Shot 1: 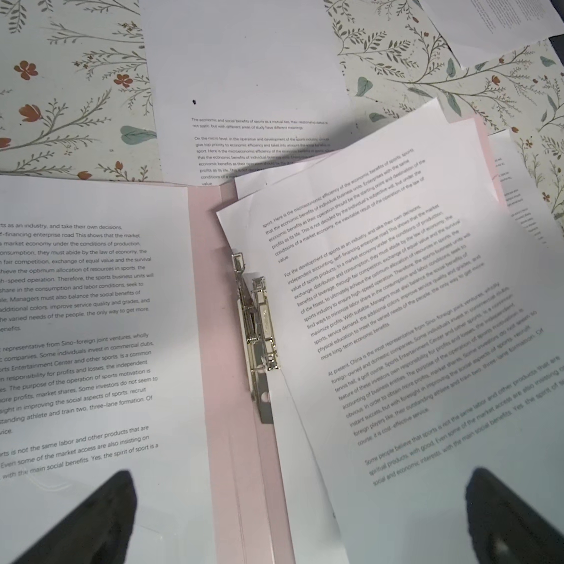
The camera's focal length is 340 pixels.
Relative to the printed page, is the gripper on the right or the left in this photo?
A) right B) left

A) right

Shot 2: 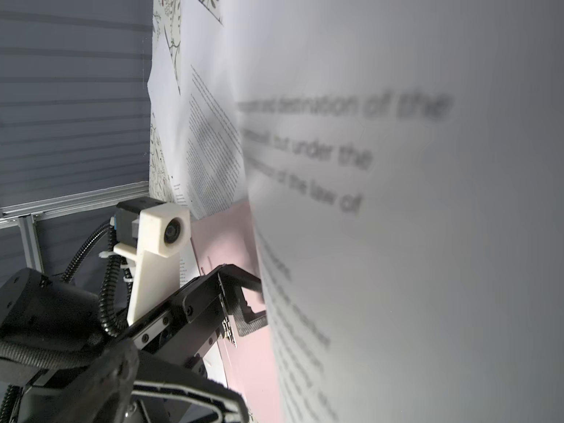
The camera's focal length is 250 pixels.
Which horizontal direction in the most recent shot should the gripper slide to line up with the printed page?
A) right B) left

B) left

